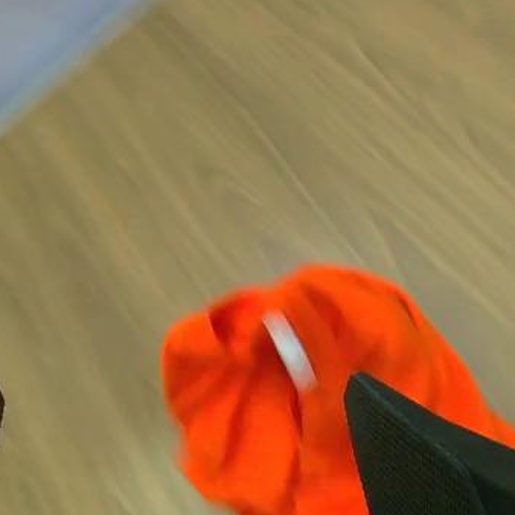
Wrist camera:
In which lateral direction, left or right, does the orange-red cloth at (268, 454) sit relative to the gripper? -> Right, judging by the image.
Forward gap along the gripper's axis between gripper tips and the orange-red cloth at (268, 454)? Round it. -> It's 0.11m.
